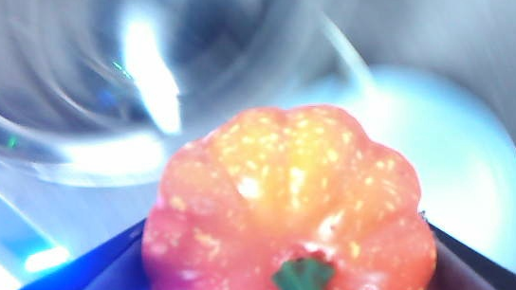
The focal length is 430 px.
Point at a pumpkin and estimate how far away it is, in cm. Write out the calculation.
Location: (293, 234)
Endpoints: (142, 240), (433, 240)
Size in the image = 433 − 142 = 291 px
Physical size ≈ 7.3 cm
Depth = focal length × physical size / size in the image = 430 × 7.3 / 291 = 10.8 cm
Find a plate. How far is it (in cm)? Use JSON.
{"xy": [449, 158], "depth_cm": 32.2}
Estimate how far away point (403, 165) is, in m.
0.113
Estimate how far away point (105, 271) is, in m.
0.100
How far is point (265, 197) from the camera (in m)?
0.099
